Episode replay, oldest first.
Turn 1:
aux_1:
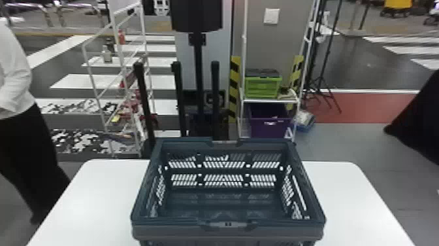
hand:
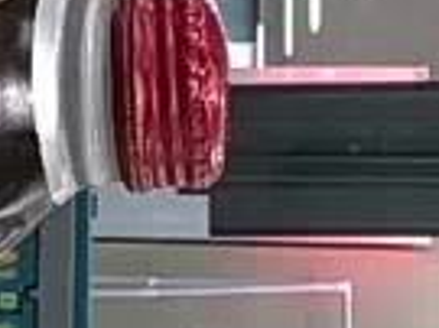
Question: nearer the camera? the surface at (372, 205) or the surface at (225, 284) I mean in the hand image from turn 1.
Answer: The surface at (372, 205).

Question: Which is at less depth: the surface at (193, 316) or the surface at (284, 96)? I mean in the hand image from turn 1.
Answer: The surface at (284, 96).

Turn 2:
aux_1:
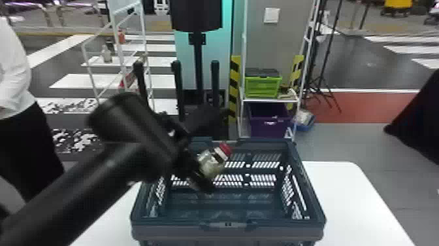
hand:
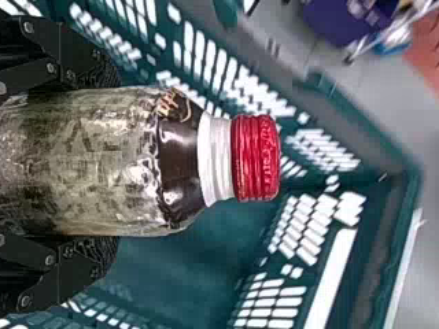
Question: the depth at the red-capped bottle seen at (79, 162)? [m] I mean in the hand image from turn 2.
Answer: About 0.14 m.

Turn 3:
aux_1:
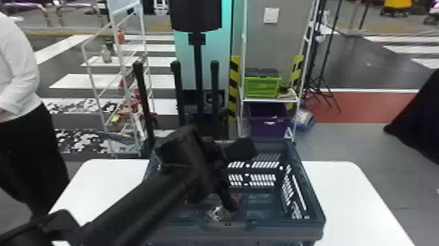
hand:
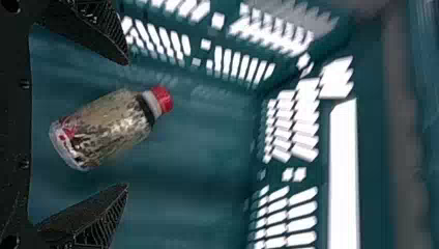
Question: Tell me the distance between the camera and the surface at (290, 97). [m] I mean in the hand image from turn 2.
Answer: About 0.31 m.

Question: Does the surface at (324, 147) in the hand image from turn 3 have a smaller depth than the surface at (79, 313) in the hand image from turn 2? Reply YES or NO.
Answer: YES.

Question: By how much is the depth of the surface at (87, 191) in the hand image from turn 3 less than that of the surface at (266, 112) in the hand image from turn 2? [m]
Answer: 0.06 m.

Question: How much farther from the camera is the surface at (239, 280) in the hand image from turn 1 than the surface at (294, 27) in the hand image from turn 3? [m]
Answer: 2.09 m.

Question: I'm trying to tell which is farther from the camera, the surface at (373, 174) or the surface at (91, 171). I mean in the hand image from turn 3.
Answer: The surface at (91, 171).

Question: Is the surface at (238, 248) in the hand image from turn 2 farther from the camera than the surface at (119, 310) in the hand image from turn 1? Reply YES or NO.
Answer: NO.

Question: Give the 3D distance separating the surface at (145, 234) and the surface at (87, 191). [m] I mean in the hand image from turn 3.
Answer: About 0.09 m.

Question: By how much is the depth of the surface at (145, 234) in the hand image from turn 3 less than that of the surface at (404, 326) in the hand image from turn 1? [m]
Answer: 2.04 m.

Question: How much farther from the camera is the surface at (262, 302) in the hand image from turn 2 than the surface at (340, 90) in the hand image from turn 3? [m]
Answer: 0.20 m.

